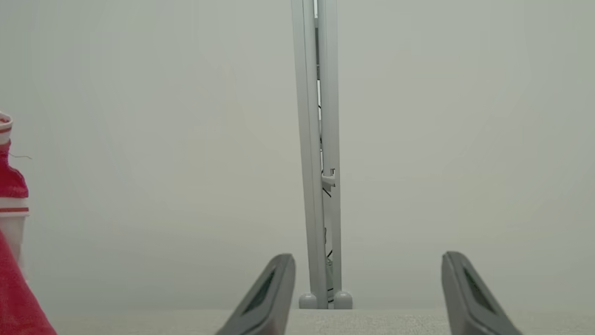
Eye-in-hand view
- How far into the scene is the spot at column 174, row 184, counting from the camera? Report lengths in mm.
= 750
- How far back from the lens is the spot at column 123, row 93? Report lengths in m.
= 0.738
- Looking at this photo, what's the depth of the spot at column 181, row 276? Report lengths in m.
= 0.779
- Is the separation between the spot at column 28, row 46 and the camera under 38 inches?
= Yes
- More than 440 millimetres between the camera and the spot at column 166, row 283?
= Yes
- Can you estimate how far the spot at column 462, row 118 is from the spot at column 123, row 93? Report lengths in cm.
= 60.5
